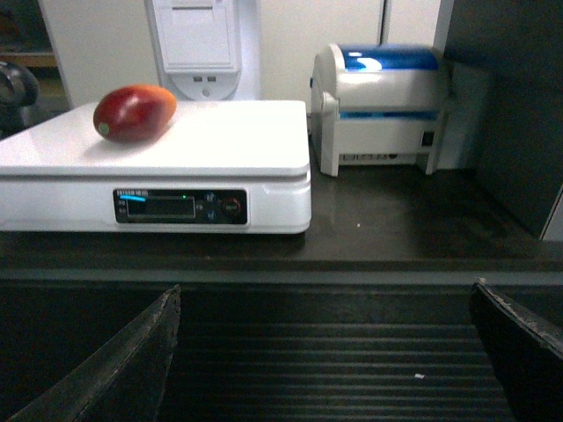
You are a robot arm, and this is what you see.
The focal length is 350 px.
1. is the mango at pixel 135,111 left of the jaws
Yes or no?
yes
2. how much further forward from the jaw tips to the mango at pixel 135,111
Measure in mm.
roughly 288 millimetres
